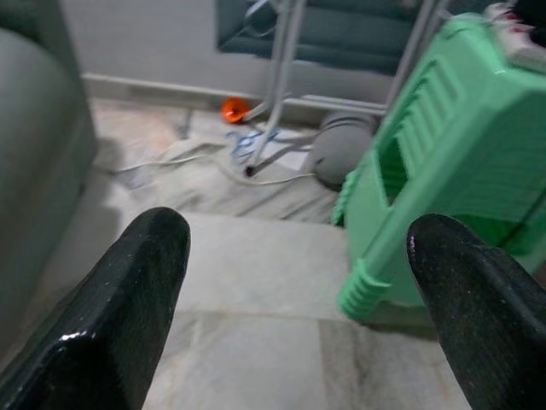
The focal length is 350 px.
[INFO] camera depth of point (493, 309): 6.5 centimeters
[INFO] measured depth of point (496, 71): 45.5 centimeters
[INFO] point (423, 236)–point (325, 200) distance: 98.4 centimeters
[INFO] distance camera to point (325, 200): 107.0 centimeters
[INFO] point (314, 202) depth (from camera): 105.9 centimeters
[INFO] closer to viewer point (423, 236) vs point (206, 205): Point (423, 236)
